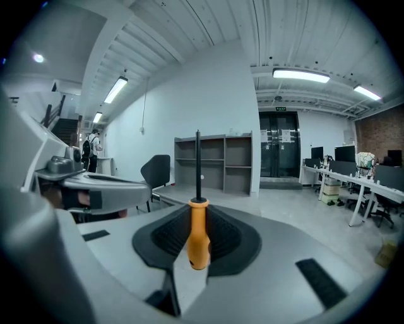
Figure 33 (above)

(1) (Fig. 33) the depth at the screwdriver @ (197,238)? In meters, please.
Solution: I'd estimate 0.098m.
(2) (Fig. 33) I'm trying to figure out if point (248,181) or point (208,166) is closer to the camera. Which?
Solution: Point (248,181) is the nearer one.
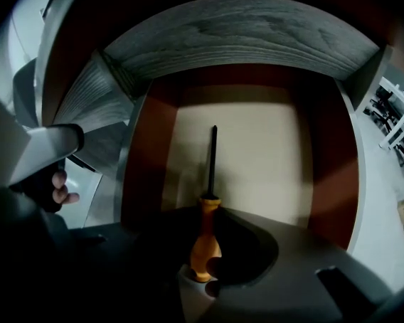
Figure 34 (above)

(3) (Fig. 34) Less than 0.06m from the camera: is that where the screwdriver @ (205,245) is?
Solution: no
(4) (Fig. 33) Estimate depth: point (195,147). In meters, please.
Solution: It's about 1.177m away.
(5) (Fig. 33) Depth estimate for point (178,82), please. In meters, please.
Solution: 1.274m, roughly.
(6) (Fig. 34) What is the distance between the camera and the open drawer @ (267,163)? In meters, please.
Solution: The depth is 0.101m.
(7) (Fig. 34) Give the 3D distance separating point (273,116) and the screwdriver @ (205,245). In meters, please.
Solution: 0.165m
